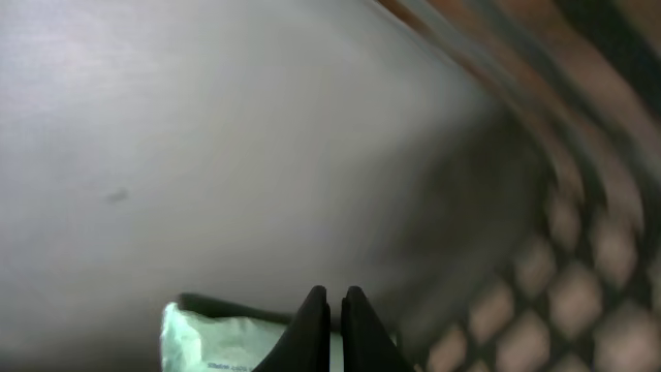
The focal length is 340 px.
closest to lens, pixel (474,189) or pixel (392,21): pixel (392,21)
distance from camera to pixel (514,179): 15.5cm
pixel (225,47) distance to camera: 12.1cm
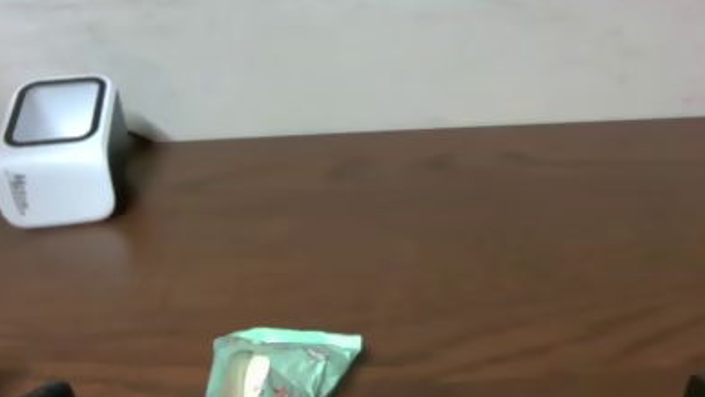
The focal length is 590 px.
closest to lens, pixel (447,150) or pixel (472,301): pixel (472,301)
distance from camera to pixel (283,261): 42.0cm
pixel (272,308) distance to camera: 37.3cm
